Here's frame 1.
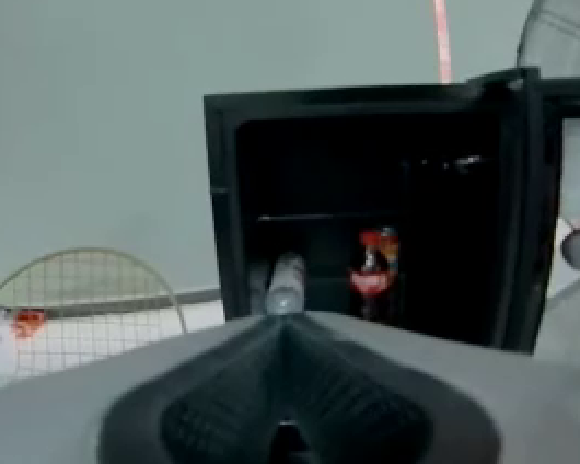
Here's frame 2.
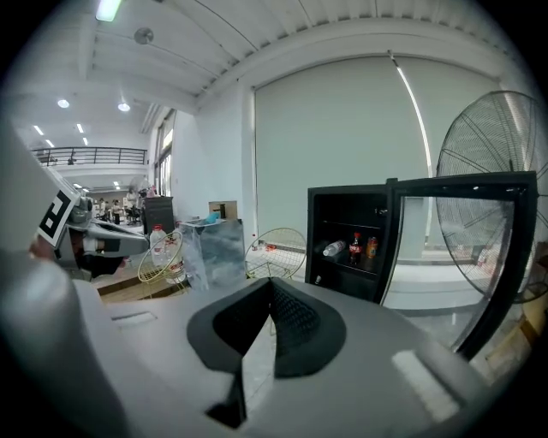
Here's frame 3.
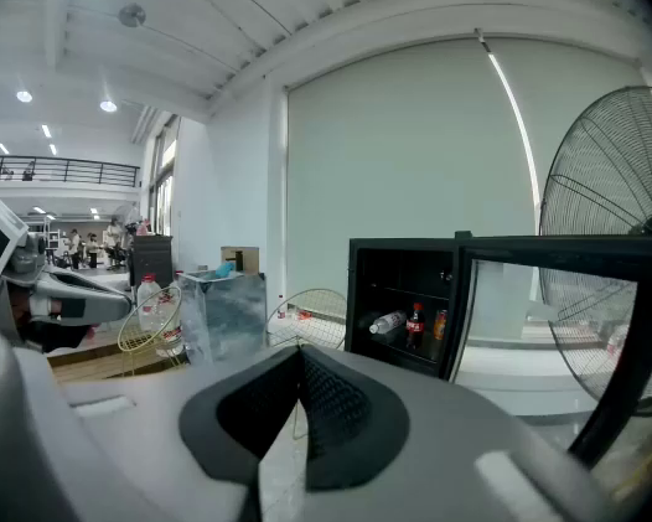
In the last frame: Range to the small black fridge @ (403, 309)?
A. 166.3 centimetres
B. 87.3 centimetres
B. 87.3 centimetres
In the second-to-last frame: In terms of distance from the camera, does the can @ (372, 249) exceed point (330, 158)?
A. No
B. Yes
A. No
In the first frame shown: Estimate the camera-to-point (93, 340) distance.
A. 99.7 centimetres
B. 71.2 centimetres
A. 99.7 centimetres
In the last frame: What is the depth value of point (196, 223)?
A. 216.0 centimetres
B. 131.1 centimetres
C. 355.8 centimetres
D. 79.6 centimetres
A. 216.0 centimetres
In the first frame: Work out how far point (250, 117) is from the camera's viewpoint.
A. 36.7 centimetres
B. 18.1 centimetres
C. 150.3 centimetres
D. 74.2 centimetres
A. 36.7 centimetres
